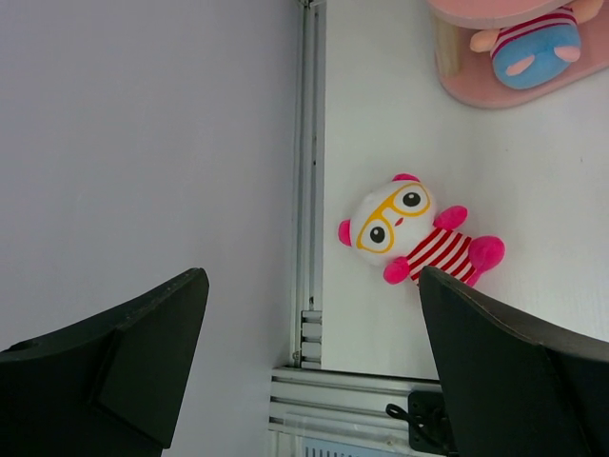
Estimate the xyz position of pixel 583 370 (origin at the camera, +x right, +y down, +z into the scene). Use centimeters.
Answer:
(4.3, 2.2, 5.7)

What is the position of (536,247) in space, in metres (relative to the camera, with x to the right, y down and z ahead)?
(0.283, 0.022, 0.460)

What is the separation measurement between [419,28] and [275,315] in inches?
20.24

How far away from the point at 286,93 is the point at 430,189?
0.325m

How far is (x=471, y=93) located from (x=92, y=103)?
461mm

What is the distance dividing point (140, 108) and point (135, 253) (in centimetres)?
15.7

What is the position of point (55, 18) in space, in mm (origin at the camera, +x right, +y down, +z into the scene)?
(-225, -187, 326)

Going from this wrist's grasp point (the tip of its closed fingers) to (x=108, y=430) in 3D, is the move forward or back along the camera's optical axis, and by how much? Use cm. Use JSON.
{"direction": "back", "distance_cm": 6.9}

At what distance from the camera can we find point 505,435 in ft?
0.270

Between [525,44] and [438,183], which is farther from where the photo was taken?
[438,183]

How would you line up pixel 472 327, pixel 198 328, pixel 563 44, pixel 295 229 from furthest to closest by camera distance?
pixel 295 229 → pixel 563 44 → pixel 198 328 → pixel 472 327

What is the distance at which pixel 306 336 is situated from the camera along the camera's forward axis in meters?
0.592

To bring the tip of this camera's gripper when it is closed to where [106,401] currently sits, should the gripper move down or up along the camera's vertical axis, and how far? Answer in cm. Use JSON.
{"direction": "down", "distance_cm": 1.8}

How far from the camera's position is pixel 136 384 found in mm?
92

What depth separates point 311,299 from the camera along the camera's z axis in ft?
1.983

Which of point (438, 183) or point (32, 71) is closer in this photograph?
point (32, 71)

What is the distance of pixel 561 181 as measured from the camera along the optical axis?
0.461 metres

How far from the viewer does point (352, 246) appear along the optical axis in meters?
0.512

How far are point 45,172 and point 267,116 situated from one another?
375mm

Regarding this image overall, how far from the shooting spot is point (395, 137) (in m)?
0.570

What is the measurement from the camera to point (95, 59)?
1.171 ft

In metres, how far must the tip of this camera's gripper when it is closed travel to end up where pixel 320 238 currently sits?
0.458

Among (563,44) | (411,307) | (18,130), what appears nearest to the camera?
(18,130)

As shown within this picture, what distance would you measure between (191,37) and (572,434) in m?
0.538

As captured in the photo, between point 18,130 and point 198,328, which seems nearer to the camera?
point 198,328

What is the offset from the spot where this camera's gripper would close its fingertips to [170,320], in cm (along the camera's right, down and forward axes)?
(-4.3, 0.9, -3.6)

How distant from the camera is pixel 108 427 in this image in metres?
0.080
